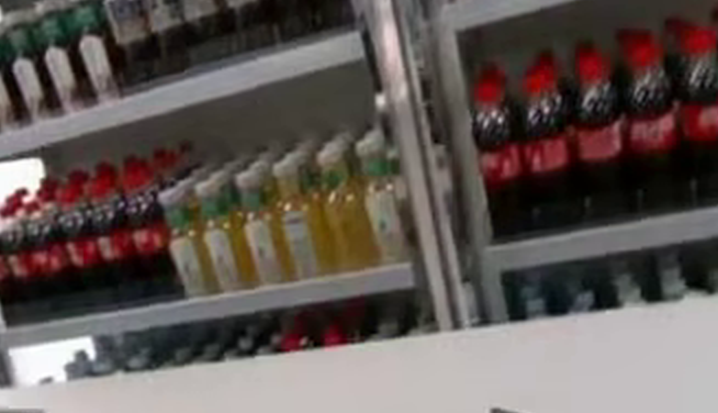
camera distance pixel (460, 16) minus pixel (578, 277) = -196 millimeters
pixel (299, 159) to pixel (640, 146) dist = 520 millimeters
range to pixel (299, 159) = 1215 millimeters
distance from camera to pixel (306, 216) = 1184 millimeters
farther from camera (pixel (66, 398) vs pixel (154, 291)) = pixel (154, 291)
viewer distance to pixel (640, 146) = 1040 millimeters
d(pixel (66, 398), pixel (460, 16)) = 732 millimeters
